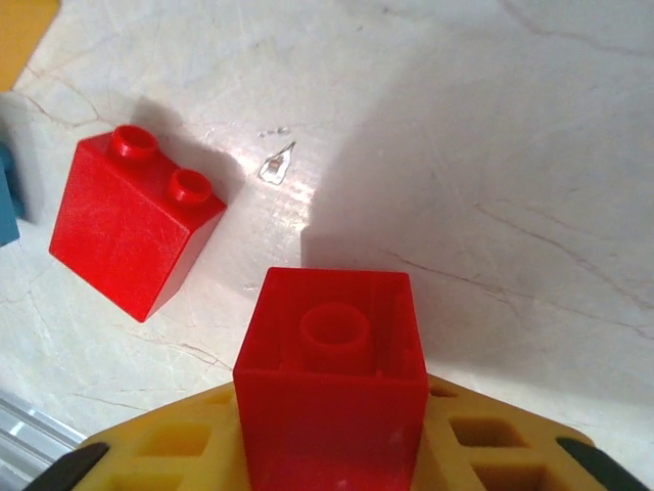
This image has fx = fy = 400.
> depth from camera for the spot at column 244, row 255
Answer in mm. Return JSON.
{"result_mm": 105}
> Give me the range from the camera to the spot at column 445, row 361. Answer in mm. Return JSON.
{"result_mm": 101}
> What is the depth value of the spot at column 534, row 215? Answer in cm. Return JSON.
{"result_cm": 7.8}
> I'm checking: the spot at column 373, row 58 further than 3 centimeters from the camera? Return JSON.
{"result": true}
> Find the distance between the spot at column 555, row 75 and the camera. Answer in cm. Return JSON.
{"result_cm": 6.7}
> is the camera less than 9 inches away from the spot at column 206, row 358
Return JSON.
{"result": true}
